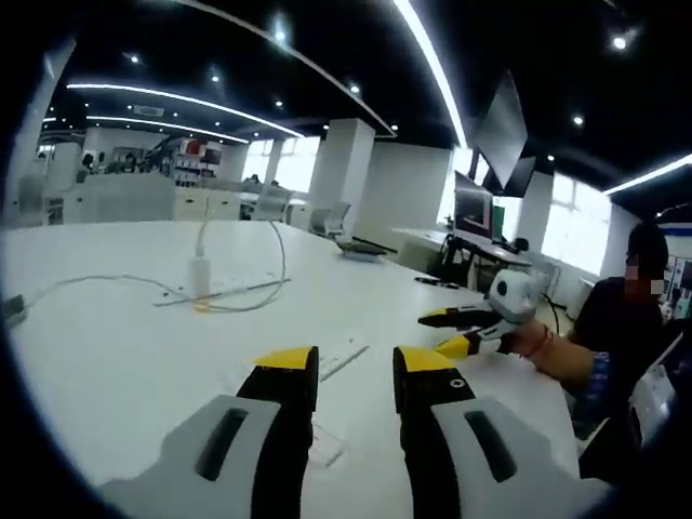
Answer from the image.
| farther-by the spot at pixel [414, 255] vs the spot at pixel [285, 296] | 174.0 centimetres |
| farther-by the spot at pixel [402, 165] vs the spot at pixel [185, 322] | 428.9 centimetres |
| farther-by the spot at pixel [529, 207] vs the spot at pixel [500, 337] | 302.8 centimetres |
